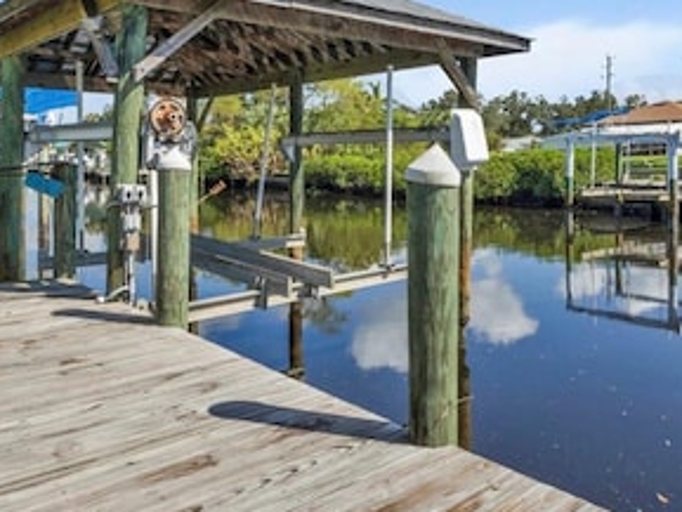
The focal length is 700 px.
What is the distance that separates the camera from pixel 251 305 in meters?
6.55

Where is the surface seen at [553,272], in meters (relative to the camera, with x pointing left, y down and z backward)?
(-4.50, 0.29, -14.72)

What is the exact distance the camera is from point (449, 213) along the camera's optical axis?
9.99 feet

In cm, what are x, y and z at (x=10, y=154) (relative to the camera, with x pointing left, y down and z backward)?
(332, -107, -728)

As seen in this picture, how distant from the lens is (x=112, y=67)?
18.3 feet

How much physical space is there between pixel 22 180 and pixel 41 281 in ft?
4.04

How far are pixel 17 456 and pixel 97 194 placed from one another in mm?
33851

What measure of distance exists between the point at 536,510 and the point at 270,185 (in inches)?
1442

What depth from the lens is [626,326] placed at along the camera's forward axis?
33.8 feet

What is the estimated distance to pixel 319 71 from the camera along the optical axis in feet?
33.3

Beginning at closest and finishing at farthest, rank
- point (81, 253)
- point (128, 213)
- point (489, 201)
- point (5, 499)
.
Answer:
point (5, 499), point (128, 213), point (81, 253), point (489, 201)

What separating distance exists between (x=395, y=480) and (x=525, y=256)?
14.7m

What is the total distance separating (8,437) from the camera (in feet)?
10.7

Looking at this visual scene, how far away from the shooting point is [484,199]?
29142 mm

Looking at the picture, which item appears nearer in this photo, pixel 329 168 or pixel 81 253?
pixel 81 253

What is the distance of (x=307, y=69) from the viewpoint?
1028cm

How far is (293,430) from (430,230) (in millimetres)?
1093

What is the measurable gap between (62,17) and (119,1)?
43.4 inches

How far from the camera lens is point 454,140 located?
14.1 ft

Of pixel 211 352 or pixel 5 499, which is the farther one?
pixel 211 352

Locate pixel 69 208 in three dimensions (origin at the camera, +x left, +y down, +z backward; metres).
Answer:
(2.58, -0.50, -6.93)

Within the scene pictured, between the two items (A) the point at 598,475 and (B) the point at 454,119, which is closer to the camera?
(B) the point at 454,119

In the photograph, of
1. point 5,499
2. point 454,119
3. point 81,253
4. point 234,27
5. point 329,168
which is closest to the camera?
point 5,499
